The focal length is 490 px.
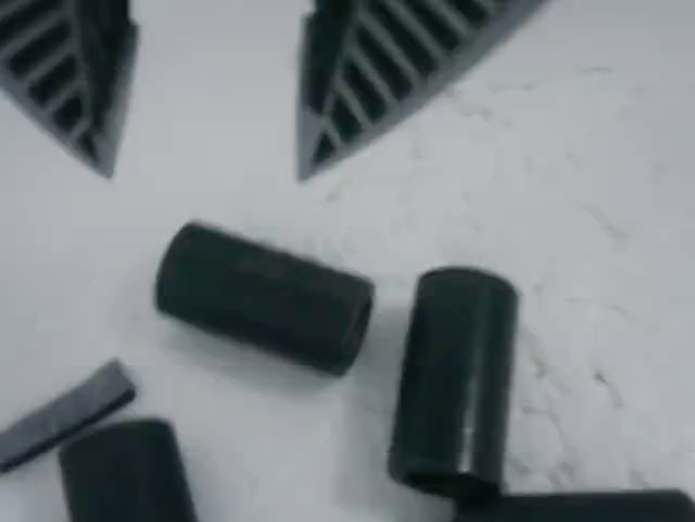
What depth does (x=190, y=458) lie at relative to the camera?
0.703 ft

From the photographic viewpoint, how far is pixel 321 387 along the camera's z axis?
0.681ft

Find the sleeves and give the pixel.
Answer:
(266, 297)

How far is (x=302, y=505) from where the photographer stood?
22.6 cm
